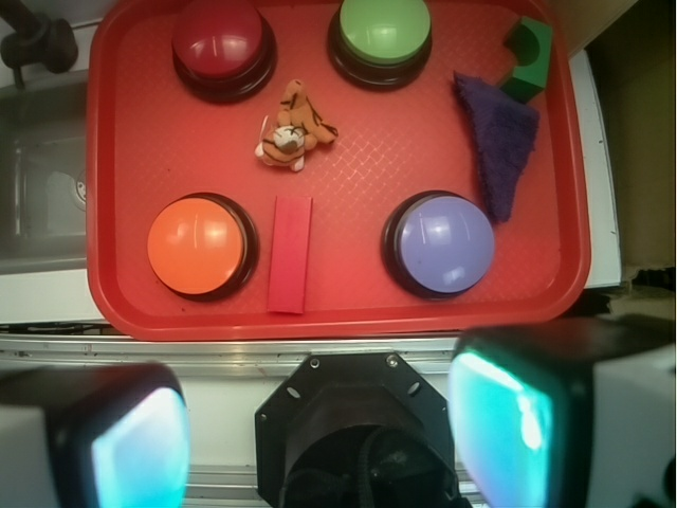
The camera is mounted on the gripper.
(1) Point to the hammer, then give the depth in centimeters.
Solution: not in this picture
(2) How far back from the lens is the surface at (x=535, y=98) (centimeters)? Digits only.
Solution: 29.4
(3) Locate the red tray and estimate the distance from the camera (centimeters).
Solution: (x=117, y=306), 28.0cm
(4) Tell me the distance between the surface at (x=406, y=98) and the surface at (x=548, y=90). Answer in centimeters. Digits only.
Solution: 12.9
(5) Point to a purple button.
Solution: (x=444, y=240)
